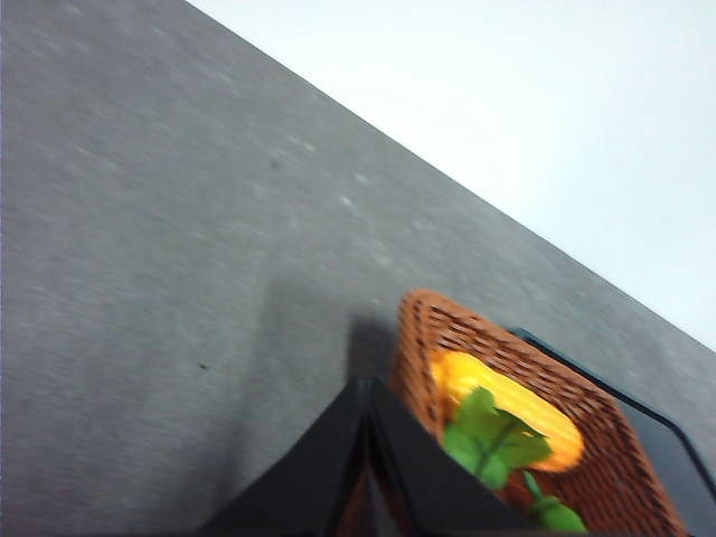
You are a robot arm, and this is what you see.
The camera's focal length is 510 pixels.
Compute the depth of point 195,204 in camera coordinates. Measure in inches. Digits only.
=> 13.8
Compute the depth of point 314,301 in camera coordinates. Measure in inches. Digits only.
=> 13.9
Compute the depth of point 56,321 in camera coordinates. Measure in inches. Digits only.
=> 9.0
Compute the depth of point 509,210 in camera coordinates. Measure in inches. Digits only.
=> 32.8
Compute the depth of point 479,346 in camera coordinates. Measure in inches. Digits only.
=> 13.2
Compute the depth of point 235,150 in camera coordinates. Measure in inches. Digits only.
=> 17.3
